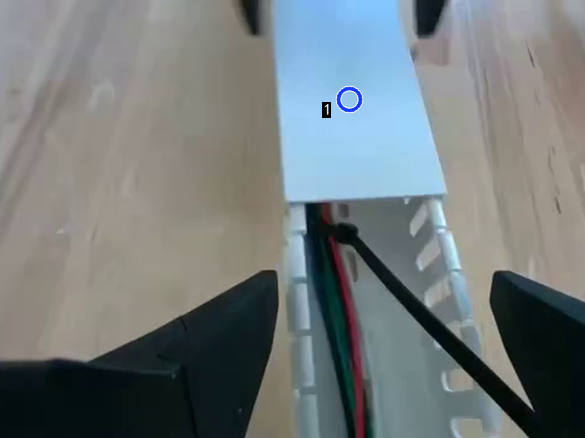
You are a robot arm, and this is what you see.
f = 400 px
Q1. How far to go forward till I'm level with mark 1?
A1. approx. 4.3 centimetres

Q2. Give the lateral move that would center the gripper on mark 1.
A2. left: 0.7 centimetres

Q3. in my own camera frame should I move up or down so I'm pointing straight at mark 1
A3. up

